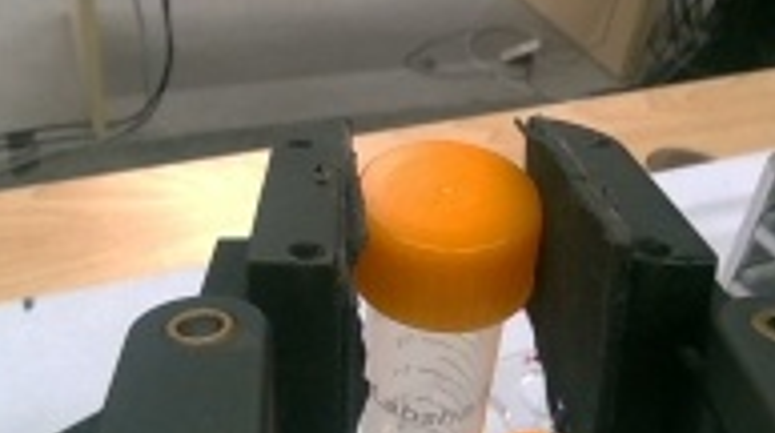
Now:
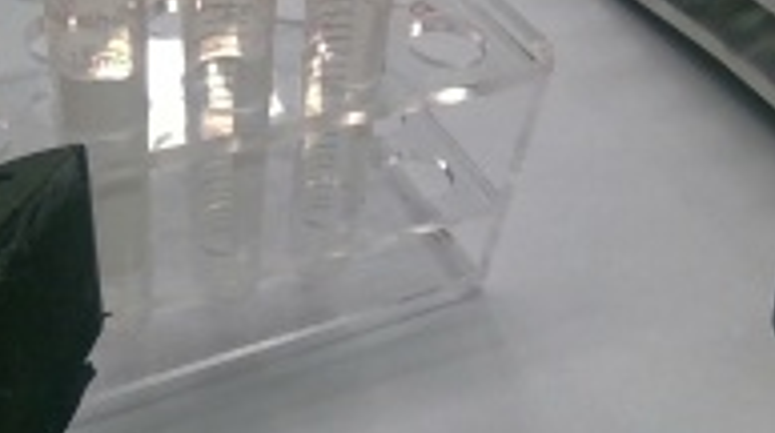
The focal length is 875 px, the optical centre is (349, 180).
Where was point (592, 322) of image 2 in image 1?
out of view
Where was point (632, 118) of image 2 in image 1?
out of view
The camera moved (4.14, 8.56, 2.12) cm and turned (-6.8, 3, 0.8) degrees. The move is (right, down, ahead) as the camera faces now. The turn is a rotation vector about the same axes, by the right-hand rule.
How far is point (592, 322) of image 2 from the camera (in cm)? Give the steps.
Same point in image 1: out of view, so can't triangulate
Depth ≈ 22.2 cm
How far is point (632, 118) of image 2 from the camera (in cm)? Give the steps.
Same point in image 1: out of view, so can't triangulate
Depth ≈ 28.9 cm
